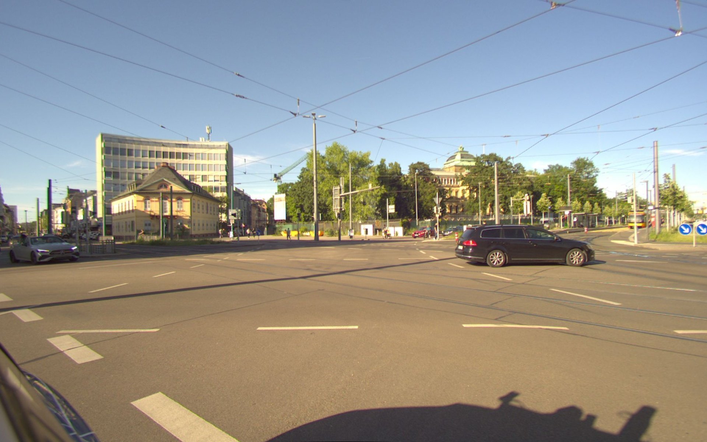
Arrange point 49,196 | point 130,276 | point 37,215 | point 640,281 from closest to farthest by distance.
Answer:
point 640,281 < point 130,276 < point 49,196 < point 37,215

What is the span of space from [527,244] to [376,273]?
206 inches

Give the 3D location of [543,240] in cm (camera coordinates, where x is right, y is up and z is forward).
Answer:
(664, -68, 1250)

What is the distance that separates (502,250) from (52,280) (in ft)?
49.4

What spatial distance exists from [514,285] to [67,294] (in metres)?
10.9

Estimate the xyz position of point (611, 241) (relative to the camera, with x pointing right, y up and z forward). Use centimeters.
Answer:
(1954, -156, 2730)

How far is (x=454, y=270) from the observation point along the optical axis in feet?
40.7

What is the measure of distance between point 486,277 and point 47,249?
2145 centimetres

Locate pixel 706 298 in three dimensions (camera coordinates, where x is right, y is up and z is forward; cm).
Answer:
(681, -144, 698)

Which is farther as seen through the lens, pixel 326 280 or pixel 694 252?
pixel 694 252

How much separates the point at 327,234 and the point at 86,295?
64.4 m

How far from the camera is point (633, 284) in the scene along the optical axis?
8.67m

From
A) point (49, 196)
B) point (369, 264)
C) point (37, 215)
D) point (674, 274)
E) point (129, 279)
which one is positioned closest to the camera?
point (674, 274)

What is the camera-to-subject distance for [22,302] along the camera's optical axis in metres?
7.92

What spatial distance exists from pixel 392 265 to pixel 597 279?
6.78 m

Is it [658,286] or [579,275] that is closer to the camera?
[658,286]

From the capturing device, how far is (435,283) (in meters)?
9.65

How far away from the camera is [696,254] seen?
51.8ft

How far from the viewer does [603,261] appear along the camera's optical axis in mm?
13915

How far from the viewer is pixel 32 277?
1360cm

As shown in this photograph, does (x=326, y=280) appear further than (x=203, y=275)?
No

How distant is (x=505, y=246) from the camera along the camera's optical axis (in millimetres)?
12579

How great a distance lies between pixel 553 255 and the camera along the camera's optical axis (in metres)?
12.6
